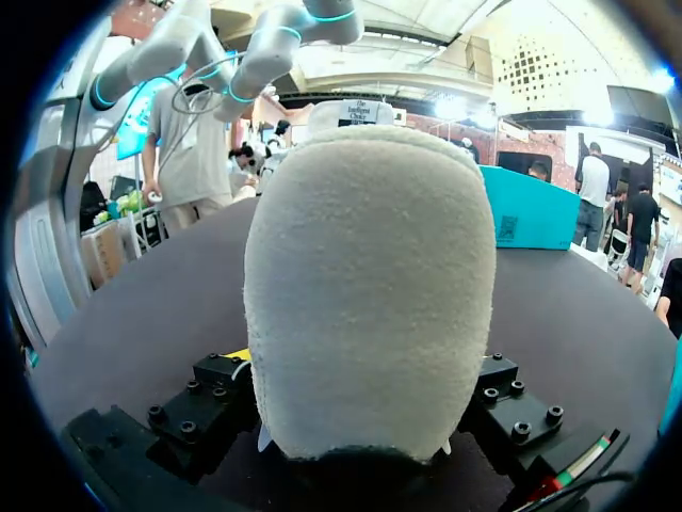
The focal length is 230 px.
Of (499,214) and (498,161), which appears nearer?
(499,214)

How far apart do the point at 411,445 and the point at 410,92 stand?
712.1 cm

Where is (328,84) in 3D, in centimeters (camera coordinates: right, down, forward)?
(-82.8, -529.5, 512.2)

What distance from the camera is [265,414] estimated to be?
0.05m

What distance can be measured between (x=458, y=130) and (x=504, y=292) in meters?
6.69

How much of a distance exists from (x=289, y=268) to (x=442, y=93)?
23.321 ft

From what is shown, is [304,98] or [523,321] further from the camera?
[304,98]

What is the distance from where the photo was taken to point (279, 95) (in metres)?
5.34

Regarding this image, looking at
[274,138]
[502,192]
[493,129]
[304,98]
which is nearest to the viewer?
[502,192]

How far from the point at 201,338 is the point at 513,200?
1.503 ft

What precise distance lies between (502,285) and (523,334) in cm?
9.0

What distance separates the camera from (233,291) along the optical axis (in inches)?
8.08

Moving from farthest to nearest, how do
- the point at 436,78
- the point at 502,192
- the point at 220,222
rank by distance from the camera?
the point at 436,78 > the point at 220,222 > the point at 502,192

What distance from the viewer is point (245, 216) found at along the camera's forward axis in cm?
51.3

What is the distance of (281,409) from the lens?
0.05 m

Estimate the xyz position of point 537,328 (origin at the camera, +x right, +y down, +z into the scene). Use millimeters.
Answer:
(171, 62, 154)

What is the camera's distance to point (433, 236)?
46 mm

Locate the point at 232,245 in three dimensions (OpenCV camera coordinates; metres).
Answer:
(-0.199, -0.027, 0.322)

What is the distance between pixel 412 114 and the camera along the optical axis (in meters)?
5.26

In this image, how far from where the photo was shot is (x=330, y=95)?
5.38m

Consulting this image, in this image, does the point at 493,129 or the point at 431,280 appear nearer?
the point at 431,280

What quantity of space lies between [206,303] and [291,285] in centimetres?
19.4

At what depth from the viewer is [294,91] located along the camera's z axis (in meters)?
5.20
